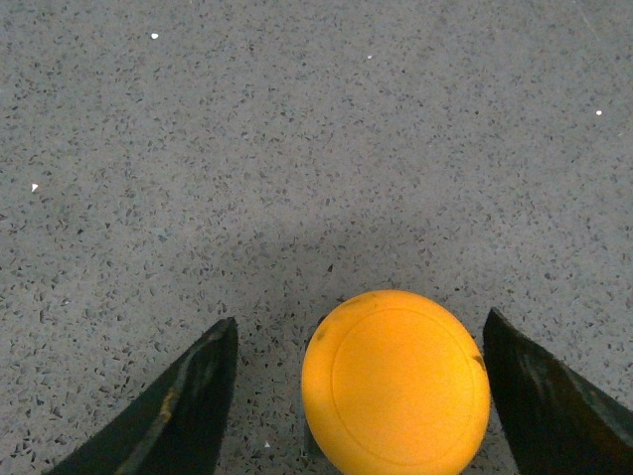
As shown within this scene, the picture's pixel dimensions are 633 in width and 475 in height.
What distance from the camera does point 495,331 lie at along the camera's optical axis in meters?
0.09

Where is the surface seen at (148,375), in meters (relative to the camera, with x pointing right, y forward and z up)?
(-0.059, 0.138, -0.049)

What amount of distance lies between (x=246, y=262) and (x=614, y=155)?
20.8cm

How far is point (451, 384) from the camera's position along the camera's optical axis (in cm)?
7.7

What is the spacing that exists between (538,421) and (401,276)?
0.308 feet

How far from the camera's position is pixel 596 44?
0.852 feet

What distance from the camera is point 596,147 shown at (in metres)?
0.22

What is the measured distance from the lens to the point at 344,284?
163 mm

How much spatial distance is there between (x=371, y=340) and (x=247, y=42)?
196 millimetres

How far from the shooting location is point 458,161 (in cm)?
20.0

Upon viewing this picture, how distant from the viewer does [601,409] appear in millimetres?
67

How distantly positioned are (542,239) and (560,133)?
0.07m

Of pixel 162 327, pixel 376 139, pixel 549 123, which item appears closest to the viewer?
pixel 162 327

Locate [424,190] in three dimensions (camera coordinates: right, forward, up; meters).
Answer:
(0.052, 0.190, 0.022)

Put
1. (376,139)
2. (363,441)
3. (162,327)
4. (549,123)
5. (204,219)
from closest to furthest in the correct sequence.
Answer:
(363,441), (162,327), (204,219), (376,139), (549,123)

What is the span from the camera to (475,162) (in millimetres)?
201

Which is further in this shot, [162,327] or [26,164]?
[26,164]

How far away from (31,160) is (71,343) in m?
0.09

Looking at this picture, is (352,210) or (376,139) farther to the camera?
(376,139)

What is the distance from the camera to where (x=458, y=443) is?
7.3cm

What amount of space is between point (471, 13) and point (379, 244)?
7.30 inches

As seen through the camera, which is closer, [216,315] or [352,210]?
[216,315]

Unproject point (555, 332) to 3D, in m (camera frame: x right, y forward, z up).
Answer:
(0.102, 0.166, -0.040)
